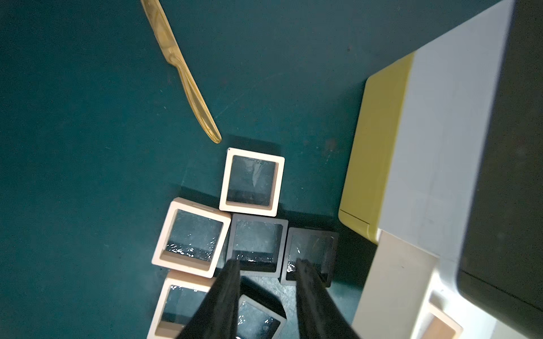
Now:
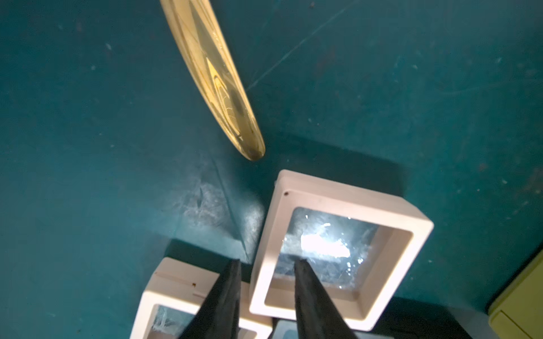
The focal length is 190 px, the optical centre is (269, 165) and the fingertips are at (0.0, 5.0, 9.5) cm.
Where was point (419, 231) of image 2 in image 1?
[281, 163]
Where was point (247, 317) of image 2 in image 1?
[218, 213]
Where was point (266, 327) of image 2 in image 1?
[227, 218]
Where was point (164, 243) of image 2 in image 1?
[178, 188]
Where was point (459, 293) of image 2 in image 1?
[322, 206]
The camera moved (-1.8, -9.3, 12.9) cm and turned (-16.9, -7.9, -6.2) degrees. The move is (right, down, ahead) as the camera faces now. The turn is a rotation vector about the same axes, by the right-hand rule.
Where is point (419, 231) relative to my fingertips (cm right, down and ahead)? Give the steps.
Match in image 1: (281, 163)
Lens distortion: small
Corrected for the turn = (281, 163) rotated by (16.9, 7.9, 6.2) degrees = (312, 107)
Shift in y = 107 − 231 = -124 px
Pixels from centre = 107 − 165 = -58 px
Depth = (focal length × move down − pixels from centre × move ahead) / shift = (190 × (-9.3) − (-58) × 12.9) / (-124) = (-1767 − (-748.2)) / (-124) = -1018.8 / (-124) = 8.2 cm
Right of the camera ≈ 6.5 cm
Down from the camera ≈ 2.7 cm
From the fingertips = (right, down, depth) − fingertips = (6.5, 2.7, 8.2) − (0.0, 5.0, 9.5) = (6.5, -2.3, -1.3) cm
Would the fingertips close on that exact spot? no
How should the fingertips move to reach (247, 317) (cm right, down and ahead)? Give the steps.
Match in image 1: (218, 213)
Lens distortion: small
Corrected for the turn = (218, 213) rotated by (16.9, 7.9, 6.2) degrees = (245, 151)
Shift in y = 151 − 317 = -166 px
Pixels from centre = 151 − 165 = -14 px
Depth = (focal length × move down − pixels from centre × move ahead) / shift = (190 × (-9.3) − (-14) × 12.9) / (-166) = (-1767 − (-180.6)) / (-166) = -1586.4 / (-166) = 9.6 cm
Right of the camera ≈ -1.1 cm
Down from the camera ≈ 7.2 cm
From the fingertips = (right, down, depth) − fingertips = (-1.1, 7.2, 9.6) − (0.0, 5.0, 9.5) = (-1.1, 2.2, 0.1) cm
Would the fingertips close on that exact spot? no
